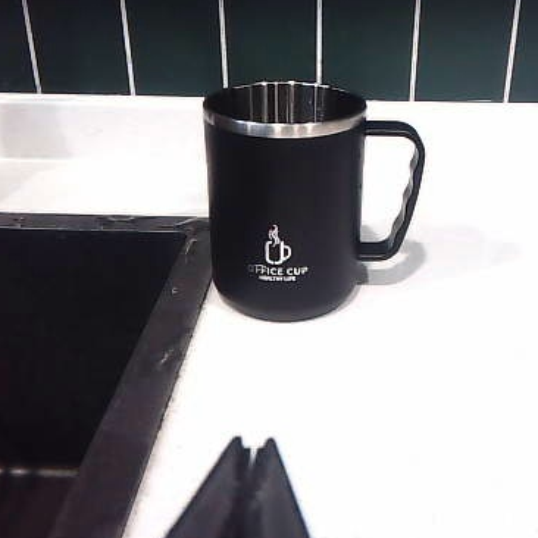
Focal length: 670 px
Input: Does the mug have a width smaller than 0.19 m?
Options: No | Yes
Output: Yes
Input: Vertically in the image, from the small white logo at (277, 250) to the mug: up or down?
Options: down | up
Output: up
